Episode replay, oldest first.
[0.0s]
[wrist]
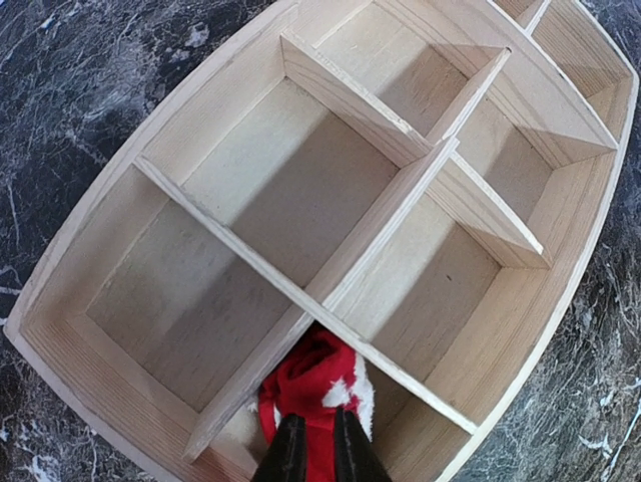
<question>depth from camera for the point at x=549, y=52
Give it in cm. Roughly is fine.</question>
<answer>17 cm.</answer>
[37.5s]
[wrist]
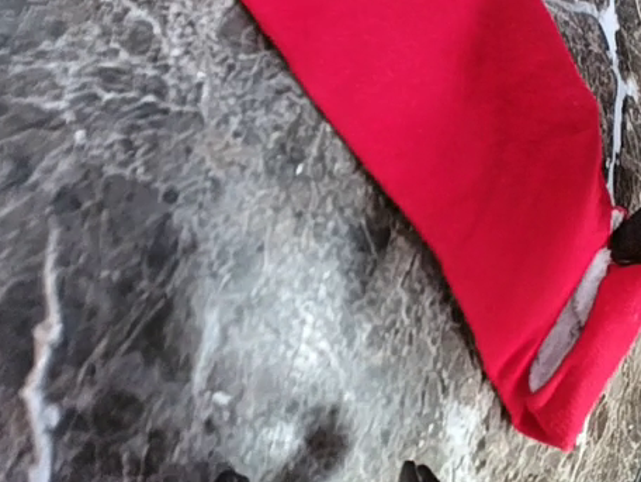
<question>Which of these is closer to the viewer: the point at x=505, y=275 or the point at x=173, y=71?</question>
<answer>The point at x=173, y=71.</answer>
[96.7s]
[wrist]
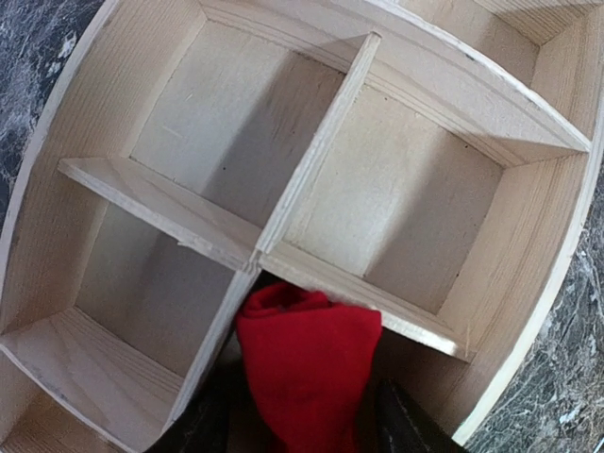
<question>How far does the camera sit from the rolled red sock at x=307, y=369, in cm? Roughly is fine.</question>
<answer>7 cm.</answer>
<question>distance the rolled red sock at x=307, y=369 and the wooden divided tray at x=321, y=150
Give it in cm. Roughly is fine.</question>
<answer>6 cm.</answer>
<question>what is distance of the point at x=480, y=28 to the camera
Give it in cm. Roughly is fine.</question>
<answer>11 cm.</answer>
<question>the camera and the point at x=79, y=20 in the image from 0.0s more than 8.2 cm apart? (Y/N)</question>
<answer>Y.</answer>
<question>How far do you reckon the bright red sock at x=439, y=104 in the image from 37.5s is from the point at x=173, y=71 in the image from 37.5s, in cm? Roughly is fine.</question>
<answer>6 cm.</answer>
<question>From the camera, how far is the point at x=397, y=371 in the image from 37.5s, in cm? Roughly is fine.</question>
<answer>11 cm.</answer>
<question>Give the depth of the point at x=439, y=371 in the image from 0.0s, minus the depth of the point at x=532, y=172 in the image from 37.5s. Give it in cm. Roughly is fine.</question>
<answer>3 cm.</answer>
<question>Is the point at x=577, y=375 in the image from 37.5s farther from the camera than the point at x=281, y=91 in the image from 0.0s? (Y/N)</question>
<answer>N.</answer>
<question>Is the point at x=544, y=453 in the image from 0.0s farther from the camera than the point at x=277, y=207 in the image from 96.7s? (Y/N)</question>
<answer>Y.</answer>
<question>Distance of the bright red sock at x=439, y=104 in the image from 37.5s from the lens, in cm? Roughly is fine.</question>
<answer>11 cm.</answer>
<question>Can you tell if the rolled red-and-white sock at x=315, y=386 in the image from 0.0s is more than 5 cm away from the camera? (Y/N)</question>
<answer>Y.</answer>
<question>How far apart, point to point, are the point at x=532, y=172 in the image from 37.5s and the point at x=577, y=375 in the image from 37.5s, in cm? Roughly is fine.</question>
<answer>6 cm.</answer>
